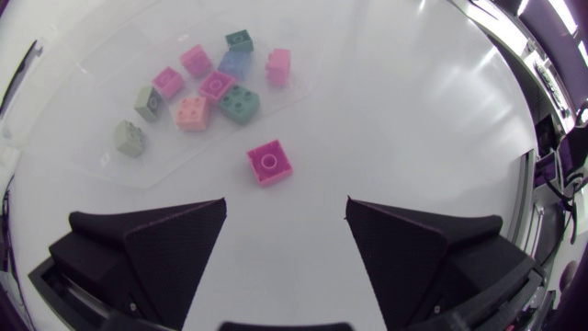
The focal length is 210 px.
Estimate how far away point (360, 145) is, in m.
0.209
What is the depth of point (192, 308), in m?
0.144
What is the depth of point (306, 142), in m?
0.210
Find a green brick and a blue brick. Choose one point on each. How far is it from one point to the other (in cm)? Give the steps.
Green brick: at (240, 100), depth ≈ 20.5 cm
Blue brick: at (235, 62), depth ≈ 22.8 cm
Difference in the image plane ≈ 5.4 cm
Depth difference = 22.8 − 20.5 = 2.3 cm
Total distance = √(difference in the image plane² + depth difference²) = √(5.4² + 2.3²) = 5.9 cm
